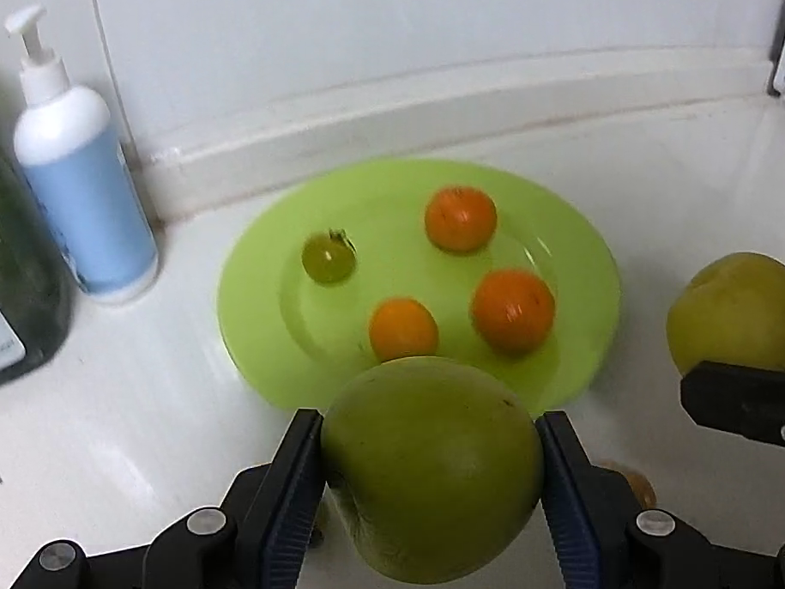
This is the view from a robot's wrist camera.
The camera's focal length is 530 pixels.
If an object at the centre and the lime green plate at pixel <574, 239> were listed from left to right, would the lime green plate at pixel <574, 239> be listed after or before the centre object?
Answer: after
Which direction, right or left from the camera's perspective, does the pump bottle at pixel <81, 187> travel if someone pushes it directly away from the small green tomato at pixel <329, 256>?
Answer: left
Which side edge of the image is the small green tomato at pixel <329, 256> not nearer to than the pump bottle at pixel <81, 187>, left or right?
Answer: left
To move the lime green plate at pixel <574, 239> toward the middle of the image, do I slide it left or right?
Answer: left
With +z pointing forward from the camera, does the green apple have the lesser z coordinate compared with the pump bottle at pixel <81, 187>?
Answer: yes
